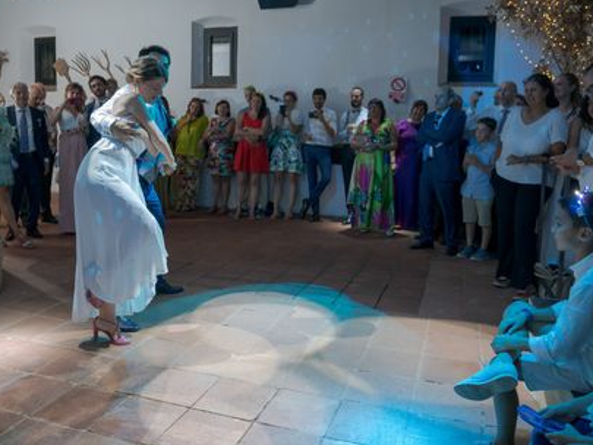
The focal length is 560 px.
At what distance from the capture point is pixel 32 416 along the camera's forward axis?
7.80 feet

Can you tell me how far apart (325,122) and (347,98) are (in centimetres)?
80

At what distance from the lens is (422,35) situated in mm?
7165

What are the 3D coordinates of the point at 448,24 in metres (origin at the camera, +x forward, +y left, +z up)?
(7.19, -1.96, 2.56)

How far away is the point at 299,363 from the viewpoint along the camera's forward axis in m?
2.94

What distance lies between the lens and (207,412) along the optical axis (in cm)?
245

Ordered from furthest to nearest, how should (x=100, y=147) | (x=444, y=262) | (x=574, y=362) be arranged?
(x=444, y=262) > (x=100, y=147) > (x=574, y=362)

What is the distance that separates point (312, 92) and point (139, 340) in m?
5.24

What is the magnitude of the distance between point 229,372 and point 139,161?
4.55ft

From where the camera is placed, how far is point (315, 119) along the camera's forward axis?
7074mm

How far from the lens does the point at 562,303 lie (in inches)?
81.0

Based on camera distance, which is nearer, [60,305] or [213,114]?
[60,305]

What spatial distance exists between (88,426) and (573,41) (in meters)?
5.04

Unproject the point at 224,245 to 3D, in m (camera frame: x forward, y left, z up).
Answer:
(5.65, 0.72, -0.22)

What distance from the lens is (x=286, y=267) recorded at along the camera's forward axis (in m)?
4.86

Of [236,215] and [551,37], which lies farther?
[236,215]

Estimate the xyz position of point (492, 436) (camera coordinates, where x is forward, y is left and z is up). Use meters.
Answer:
(2.32, -0.79, -0.86)

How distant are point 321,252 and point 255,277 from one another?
3.54 feet

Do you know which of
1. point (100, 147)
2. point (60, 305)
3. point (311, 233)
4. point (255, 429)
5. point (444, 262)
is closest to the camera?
point (255, 429)

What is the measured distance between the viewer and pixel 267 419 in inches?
94.6

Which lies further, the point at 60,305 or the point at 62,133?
the point at 62,133

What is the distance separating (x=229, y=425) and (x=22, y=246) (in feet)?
12.6

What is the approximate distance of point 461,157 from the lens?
5.69m
